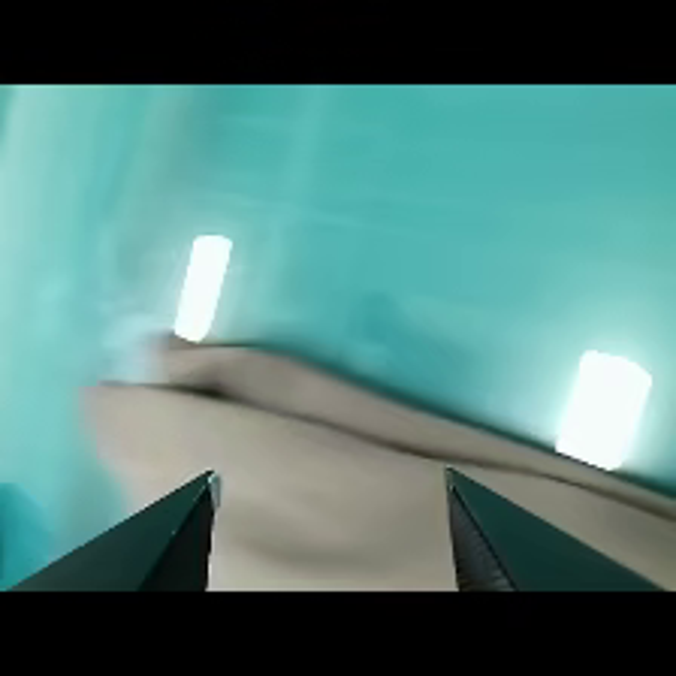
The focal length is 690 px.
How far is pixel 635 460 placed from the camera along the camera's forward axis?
0.795ft

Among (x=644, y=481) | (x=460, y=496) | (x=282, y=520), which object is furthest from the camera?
(x=282, y=520)

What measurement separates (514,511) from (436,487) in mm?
160

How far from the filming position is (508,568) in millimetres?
121

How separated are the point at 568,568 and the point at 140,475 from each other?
1.108ft

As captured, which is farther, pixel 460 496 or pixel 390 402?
pixel 390 402

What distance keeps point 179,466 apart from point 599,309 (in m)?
0.240

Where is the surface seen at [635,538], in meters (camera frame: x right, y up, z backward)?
(0.119, -0.057, -0.242)

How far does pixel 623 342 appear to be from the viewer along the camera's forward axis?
0.800 feet

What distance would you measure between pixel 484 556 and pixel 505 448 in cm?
14.3

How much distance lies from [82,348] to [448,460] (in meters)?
0.267

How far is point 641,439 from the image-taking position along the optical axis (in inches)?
9.49

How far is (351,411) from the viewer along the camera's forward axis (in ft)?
1.043

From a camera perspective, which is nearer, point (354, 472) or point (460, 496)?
point (460, 496)

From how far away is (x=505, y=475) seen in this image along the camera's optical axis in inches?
10.66

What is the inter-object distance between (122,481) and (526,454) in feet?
0.845

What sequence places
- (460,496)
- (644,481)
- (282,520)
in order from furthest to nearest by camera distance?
(282,520) > (644,481) > (460,496)

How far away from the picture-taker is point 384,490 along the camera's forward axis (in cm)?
30.8

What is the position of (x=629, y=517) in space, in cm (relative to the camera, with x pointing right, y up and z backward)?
(11.8, -5.0, -24.3)

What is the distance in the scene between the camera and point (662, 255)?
0.775ft

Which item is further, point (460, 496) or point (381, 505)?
point (381, 505)

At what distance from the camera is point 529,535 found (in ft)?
0.400

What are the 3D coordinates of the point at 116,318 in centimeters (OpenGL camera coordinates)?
(-11.0, 3.6, -43.1)
